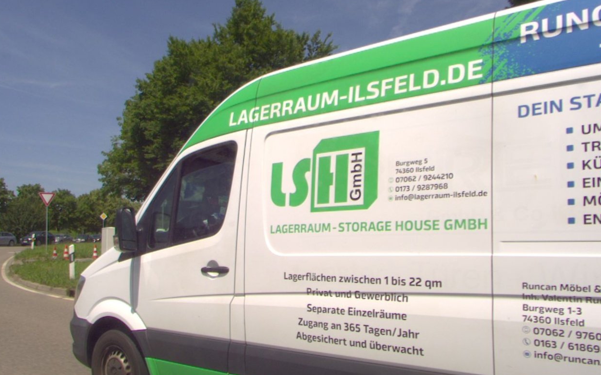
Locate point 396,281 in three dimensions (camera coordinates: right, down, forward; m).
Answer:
(0.50, 0.48, 2.51)

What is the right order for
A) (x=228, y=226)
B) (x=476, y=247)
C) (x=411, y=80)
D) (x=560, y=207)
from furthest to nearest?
(x=228, y=226) > (x=411, y=80) > (x=476, y=247) > (x=560, y=207)

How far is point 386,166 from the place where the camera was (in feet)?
8.82

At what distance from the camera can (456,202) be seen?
7.99 feet

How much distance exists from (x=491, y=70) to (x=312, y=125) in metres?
1.04

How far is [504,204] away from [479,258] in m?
0.28

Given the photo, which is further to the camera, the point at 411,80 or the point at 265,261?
the point at 265,261

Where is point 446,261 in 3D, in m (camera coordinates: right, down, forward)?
(0.74, 0.36, 2.41)

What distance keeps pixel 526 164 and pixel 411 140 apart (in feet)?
1.95

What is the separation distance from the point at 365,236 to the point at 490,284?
0.70m

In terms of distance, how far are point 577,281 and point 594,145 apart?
1.93 feet

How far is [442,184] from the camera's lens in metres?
2.50

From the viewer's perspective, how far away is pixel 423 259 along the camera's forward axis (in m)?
2.45

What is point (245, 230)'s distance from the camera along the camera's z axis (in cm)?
337

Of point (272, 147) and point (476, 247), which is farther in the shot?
point (272, 147)

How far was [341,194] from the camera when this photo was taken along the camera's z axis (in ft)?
9.19

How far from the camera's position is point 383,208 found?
266cm

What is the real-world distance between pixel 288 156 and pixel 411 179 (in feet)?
2.68

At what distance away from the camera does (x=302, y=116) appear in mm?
3037

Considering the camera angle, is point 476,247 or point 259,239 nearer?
point 476,247

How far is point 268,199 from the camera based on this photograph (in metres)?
3.06

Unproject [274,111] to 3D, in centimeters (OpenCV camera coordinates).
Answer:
(-17, -49, 320)

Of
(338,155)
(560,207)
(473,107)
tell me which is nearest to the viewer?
(560,207)
